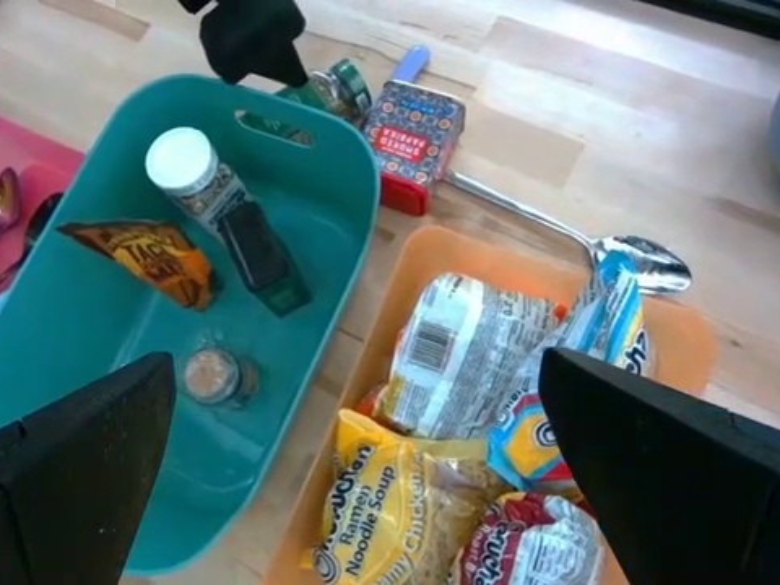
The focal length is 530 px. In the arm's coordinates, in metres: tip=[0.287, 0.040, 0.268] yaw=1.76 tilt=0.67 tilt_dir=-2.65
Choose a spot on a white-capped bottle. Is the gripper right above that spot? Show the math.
White-capped bottle: pixel (186, 171)
Where the gripper would land: (426, 420)
Gap right in the image: about -0.138 m
Gap up in the image: about 0.151 m
Image right, in the arm's axes = (cos(yaw), sin(yaw)) = (cos(1.76), sin(1.76)) = (-0.188, 0.982)
Image up, in the arm's axes = (-sin(yaw), cos(yaw)) = (-0.982, -0.188)
Move = gap right * image right + gap up * image up = -0.138 * (-0.188, 0.982) + 0.151 * (-0.982, -0.188) = (-0.122, -0.164) m
New position = tip + move = (0.287, 0.040) + (-0.122, -0.164) = (0.165, -0.124) m
Length of the move = sqrt((-0.122)^2 + (-0.164)^2) = 0.204 m
Lined up (within 0.02 m)? 0.204 >= 0.02, so no
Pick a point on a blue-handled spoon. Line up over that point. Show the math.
Blue-handled spoon: pixel (567, 228)
Where the gripper would land: (426, 420)
Gap right in the image: about 0.108 m
Gap up in the image: about 0.138 m
Image right, in the arm's axes = (cos(yaw), sin(yaw)) = (cos(1.76), sin(1.76)) = (-0.188, 0.982)
Image up, in the arm's axes = (-sin(yaw), cos(yaw)) = (-0.982, -0.188)
Move = gap right * image right + gap up * image up = 0.108 * (-0.188, 0.982) + 0.138 * (-0.982, -0.188) = (-0.156, 0.080) m
New position = tip + move = (0.287, 0.040) + (-0.156, 0.080) = (0.131, 0.120) m
Length of the move = sqrt((-0.156)^2 + 0.080^2) = 0.175 m
Already lined up (within 0.02 m)? 0.175 >= 0.02, so no
